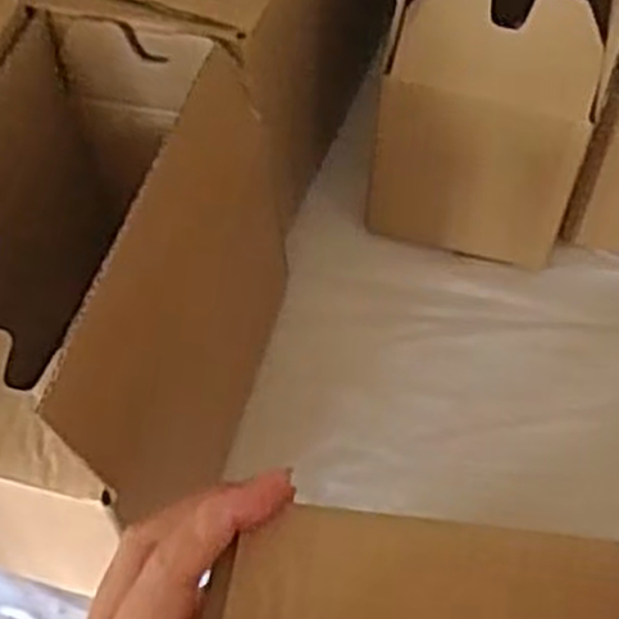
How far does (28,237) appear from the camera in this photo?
0.437 meters

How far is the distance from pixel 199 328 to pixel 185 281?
0.023 meters

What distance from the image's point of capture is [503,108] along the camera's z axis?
444 millimetres

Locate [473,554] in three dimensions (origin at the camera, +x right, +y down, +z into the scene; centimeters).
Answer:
(4.6, 6.9, 29.4)

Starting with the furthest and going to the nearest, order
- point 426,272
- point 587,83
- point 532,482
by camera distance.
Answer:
point 426,272, point 532,482, point 587,83

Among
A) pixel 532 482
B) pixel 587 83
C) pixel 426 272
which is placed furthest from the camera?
pixel 426 272

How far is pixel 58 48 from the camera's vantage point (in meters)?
0.425

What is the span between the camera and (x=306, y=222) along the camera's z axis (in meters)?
0.544

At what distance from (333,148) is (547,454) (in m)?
0.206

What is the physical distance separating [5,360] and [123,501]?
6.9 cm

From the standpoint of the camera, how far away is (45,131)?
0.430m

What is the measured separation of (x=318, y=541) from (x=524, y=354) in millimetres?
237

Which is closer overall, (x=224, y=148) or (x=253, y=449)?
(x=224, y=148)

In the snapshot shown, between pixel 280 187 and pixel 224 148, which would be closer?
pixel 224 148

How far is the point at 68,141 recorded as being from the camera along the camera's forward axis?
17.57 inches

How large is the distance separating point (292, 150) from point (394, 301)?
0.299 feet

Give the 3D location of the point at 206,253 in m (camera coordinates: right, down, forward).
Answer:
(-0.040, -0.022, 0.397)

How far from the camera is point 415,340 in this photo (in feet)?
1.649

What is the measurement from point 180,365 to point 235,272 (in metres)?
0.066

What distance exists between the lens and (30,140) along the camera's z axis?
0.421 meters

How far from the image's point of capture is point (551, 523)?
0.467m

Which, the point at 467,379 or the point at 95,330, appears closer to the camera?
the point at 95,330

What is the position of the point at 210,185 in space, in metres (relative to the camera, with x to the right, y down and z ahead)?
(-0.038, -0.048, 0.395)
